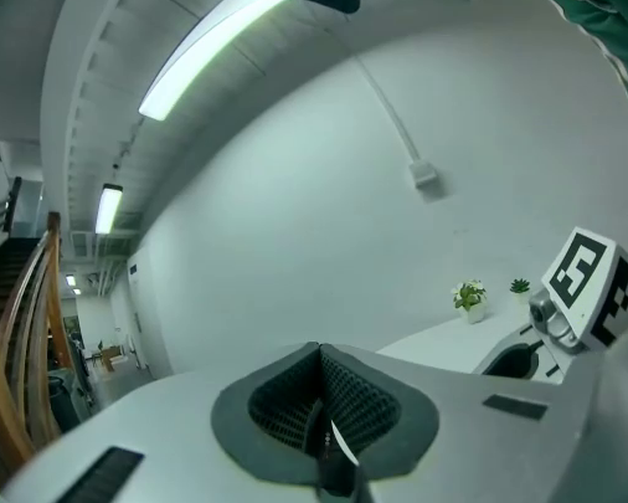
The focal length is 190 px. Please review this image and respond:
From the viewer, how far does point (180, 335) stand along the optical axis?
5.400 feet

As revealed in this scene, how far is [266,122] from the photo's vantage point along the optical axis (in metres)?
1.069

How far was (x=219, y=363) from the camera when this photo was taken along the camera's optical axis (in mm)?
1338

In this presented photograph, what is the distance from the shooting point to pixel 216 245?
1283 millimetres

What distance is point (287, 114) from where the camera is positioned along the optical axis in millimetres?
990

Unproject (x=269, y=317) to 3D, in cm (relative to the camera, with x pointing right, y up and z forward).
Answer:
(-26.0, -38.8, 105.7)

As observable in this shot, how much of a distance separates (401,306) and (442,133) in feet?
2.491

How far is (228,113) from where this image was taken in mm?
1262

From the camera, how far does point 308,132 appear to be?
92.5 cm

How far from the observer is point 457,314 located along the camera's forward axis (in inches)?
24.30

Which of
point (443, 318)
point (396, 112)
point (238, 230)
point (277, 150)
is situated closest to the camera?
point (443, 318)

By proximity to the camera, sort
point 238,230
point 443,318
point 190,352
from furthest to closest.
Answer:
point 190,352
point 238,230
point 443,318

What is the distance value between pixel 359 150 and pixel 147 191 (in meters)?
2.593

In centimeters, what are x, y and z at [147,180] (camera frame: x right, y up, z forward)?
(-195.7, 83.3, 171.0)

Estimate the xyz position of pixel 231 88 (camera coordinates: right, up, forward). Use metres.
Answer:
(-0.651, 1.280, 1.138)

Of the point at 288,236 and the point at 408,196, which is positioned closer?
the point at 408,196

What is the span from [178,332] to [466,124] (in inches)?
108.24

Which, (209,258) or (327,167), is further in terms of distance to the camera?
(209,258)

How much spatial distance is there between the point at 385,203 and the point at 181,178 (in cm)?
189.1

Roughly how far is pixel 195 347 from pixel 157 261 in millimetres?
1157

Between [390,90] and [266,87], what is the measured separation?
892 mm

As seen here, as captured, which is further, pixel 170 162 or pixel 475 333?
pixel 170 162

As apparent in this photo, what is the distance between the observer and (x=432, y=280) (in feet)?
2.205
